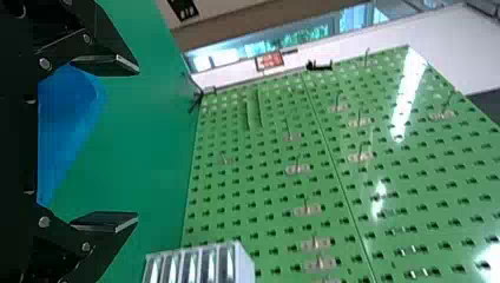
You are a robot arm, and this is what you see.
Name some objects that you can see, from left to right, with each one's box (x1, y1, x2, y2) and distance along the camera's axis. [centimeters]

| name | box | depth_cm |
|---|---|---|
| green pegboard panel | [183, 47, 500, 283] | 76.4 |
| black clamp | [189, 86, 217, 113] | 110.8 |
| metal pegboard hook | [221, 151, 236, 165] | 93.5 |
| red and white sign | [255, 52, 284, 72] | 160.6 |
| metal pegboard hook | [283, 107, 302, 142] | 93.8 |
| metal pegboard hook | [285, 153, 311, 176] | 83.4 |
| metal pegboard hook | [300, 232, 331, 252] | 65.7 |
| metal pegboard hook | [304, 252, 337, 274] | 62.1 |
| black clamp | [305, 60, 333, 71] | 102.5 |
| metal pegboard hook | [329, 93, 349, 113] | 97.7 |

